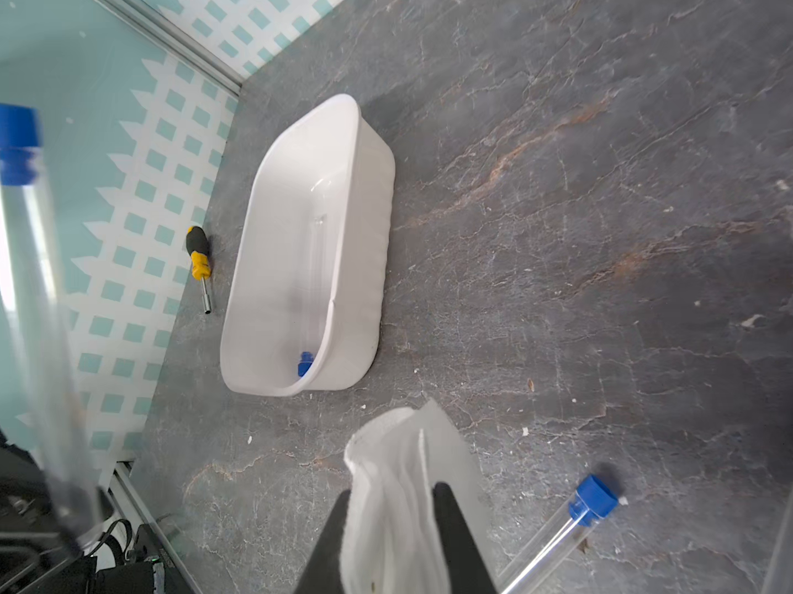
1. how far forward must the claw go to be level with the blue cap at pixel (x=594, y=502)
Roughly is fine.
6 cm.
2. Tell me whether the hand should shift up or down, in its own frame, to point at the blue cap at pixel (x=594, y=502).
Down.
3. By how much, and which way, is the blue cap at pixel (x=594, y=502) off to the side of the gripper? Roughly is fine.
10 cm to the right.
